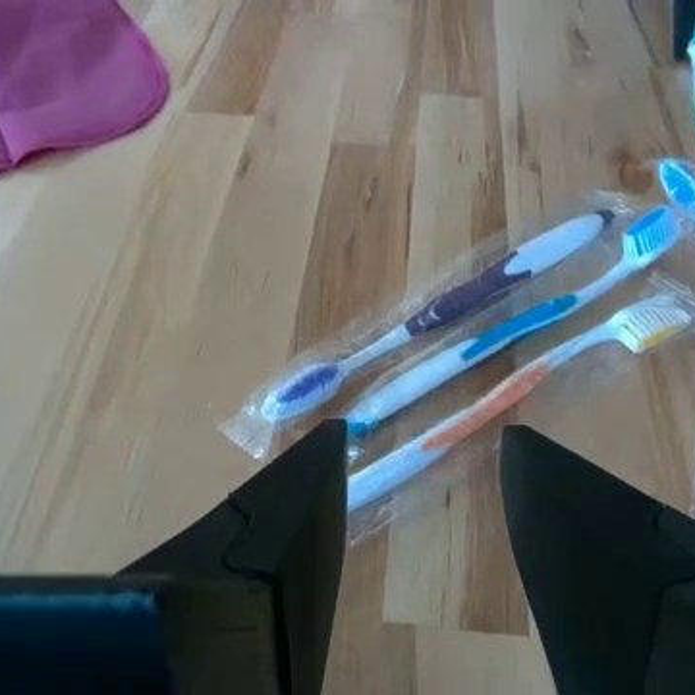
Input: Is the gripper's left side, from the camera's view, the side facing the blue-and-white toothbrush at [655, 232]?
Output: No
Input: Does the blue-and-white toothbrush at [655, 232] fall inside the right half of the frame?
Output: Yes
